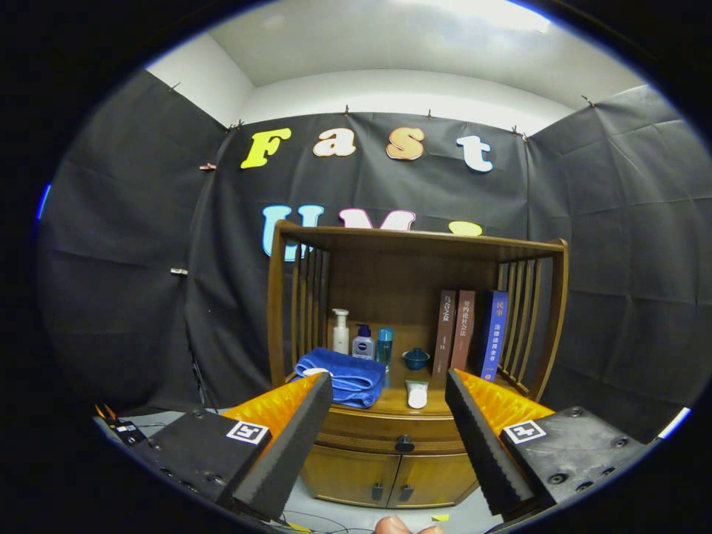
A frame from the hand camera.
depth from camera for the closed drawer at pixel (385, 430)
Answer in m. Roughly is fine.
~0.37 meters
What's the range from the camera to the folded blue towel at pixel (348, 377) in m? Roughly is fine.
~0.44 meters
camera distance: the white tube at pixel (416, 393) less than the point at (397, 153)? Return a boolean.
true
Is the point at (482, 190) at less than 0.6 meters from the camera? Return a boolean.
false
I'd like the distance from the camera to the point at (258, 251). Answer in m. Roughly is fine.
~1.18 meters
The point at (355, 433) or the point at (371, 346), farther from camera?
the point at (371, 346)
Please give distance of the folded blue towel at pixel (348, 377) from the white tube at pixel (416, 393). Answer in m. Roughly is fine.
~0.15 meters
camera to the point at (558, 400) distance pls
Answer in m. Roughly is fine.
~0.61 meters
